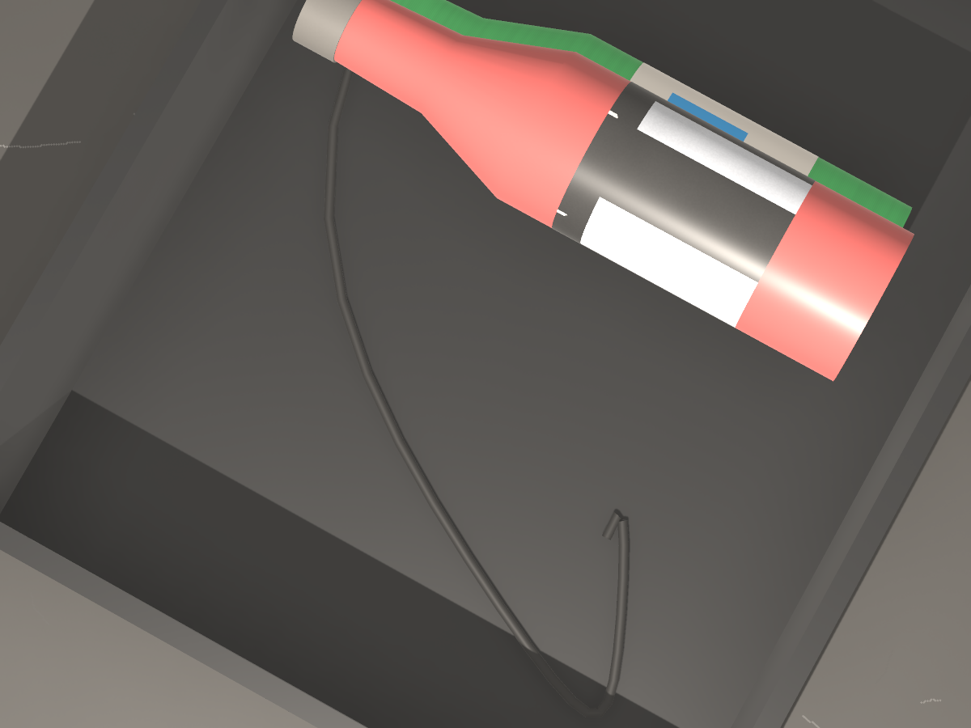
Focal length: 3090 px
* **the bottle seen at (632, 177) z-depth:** 42.7 in
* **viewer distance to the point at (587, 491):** 46.7 in
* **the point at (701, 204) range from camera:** 42.6 in
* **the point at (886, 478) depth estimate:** 42.3 in
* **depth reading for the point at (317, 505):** 46.6 in
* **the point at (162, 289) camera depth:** 47.1 in
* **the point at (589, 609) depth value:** 46.4 in
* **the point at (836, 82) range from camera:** 47.5 in
